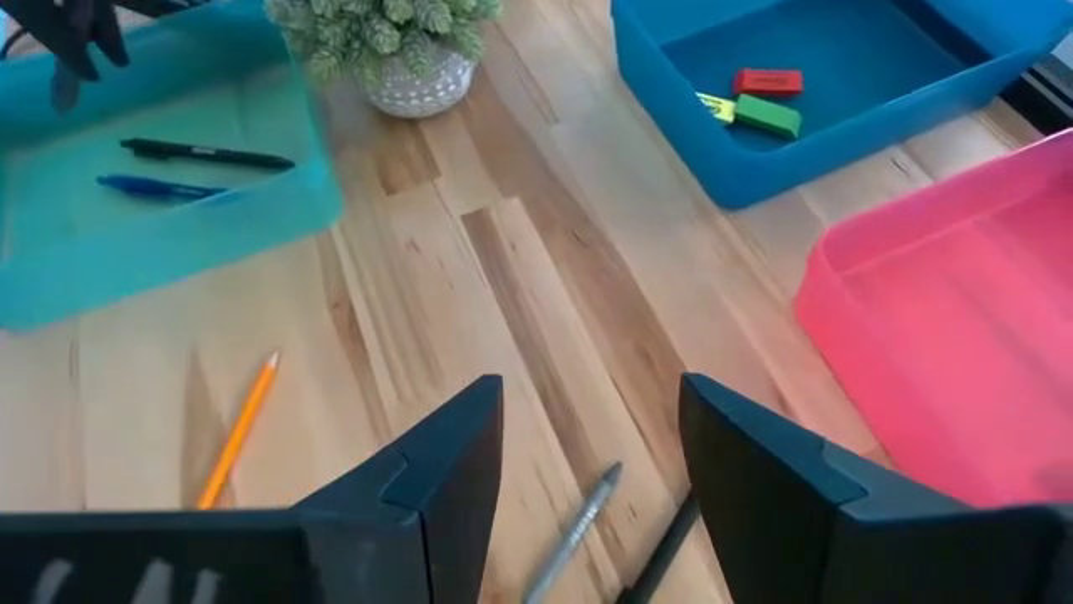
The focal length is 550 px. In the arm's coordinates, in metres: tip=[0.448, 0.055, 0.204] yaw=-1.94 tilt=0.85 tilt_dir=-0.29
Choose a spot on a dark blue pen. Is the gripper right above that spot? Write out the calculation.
Dark blue pen: at (136, 185)
Where the gripper would land: (602, 516)
Gap right in the image ≈ -0.333 m
Gap up in the image ≈ 0.227 m
Image right, in the arm's axes = (cos(yaw), sin(yaw)) = (cos(-1.94), sin(-1.94)) = (-0.361, -0.933)
Image up, in the arm's axes = (-sin(yaw), cos(yaw)) = (0.933, -0.361)
Move = gap right * image right + gap up * image up = -0.333 * (-0.361, -0.933) + 0.227 * (0.933, -0.361) = (0.332, 0.229) m
Target = tip + move = (0.448, 0.055) + (0.332, 0.229) = (0.780, 0.284) m
Distance to move = sqrt(0.332^2 + 0.229^2) = 0.403 m
Lined up (within 0.02 m)? 0.403 >= 0.02, so no
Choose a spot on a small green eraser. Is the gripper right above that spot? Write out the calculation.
Small green eraser: at (768, 116)
Where the gripper would land: (602, 516)
Gap right in the image ≈ 0.133 m
Gap up in the image ≈ 0.271 m
Image right, in the arm's axes = (cos(yaw), sin(yaw)) = (cos(-1.94), sin(-1.94)) = (-0.361, -0.933)
Image up, in the arm's axes = (-sin(yaw), cos(yaw)) = (0.933, -0.361)
Move = gap right * image right + gap up * image up = 0.133 * (-0.361, -0.933) + 0.271 * (0.933, -0.361) = (0.205, -0.222) m
Target = tip + move = (0.448, 0.055) + (0.205, -0.222) = (0.653, -0.167) m
Distance to move = sqrt(0.205^2 + (-0.222)^2) = 0.302 m
Lined up (within 0.02 m)? 0.302 >= 0.02, so no
